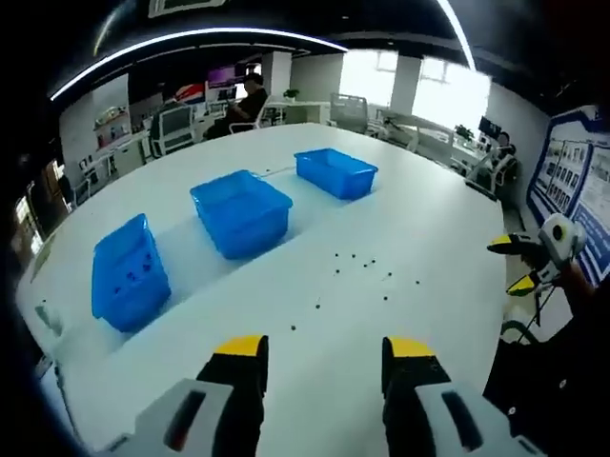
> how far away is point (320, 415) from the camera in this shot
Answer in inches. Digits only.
5.4
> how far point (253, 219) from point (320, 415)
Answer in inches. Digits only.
9.4
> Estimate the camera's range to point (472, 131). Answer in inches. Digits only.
77.7
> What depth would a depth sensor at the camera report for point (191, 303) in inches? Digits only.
8.1
